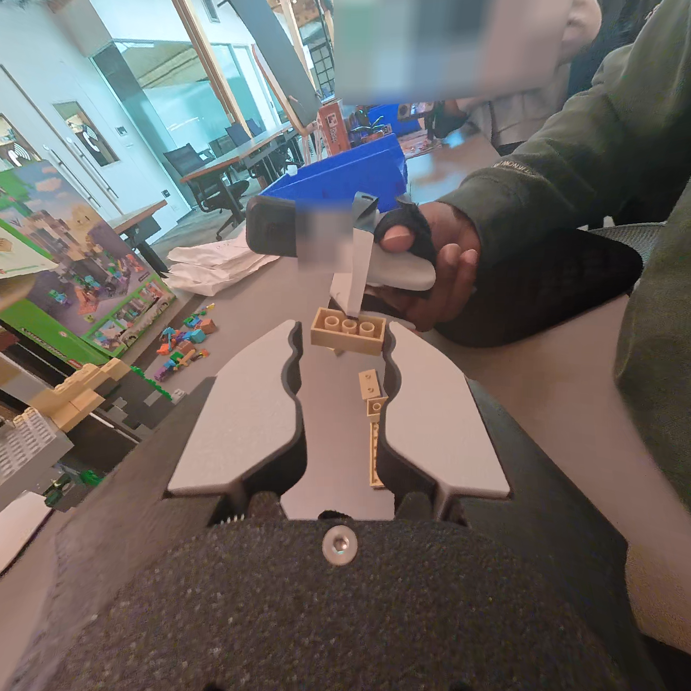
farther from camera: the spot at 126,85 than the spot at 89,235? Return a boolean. True
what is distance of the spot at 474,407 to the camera 8.2 cm
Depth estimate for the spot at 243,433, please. 7.3 cm
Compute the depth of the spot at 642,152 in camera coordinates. 23.6 cm
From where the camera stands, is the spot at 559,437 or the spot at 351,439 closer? The spot at 559,437
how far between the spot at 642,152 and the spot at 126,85 704.0 cm
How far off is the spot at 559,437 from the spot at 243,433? 19.9 cm
